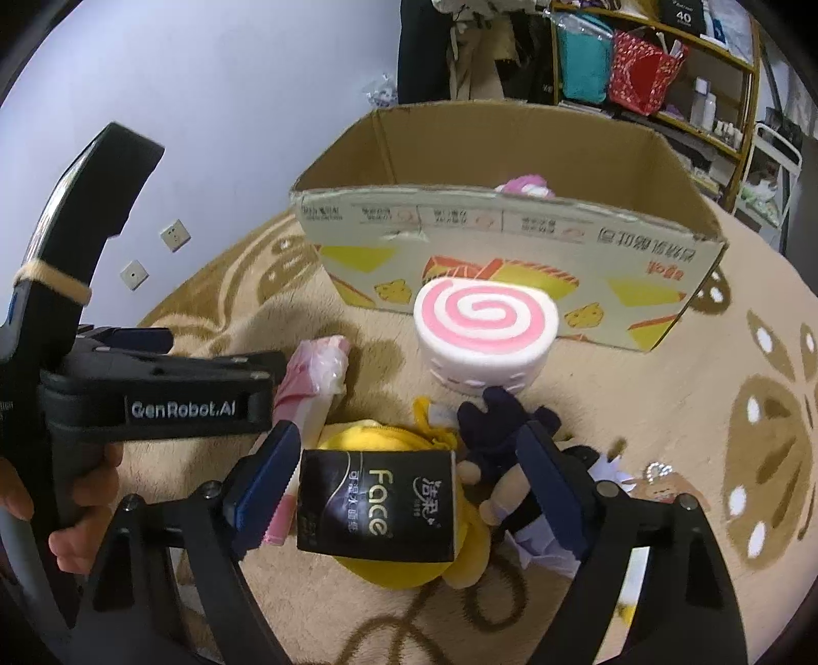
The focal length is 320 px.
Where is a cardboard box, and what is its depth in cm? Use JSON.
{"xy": [511, 240], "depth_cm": 14.3}
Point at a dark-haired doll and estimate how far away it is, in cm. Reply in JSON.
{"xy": [503, 435], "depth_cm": 14.4}
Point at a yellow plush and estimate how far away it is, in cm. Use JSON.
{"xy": [388, 568], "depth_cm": 11.5}
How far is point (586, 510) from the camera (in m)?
0.061
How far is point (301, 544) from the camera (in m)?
0.104
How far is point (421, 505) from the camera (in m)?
0.105
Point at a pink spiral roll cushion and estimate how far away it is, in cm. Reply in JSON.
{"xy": [483, 327], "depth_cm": 15.7}
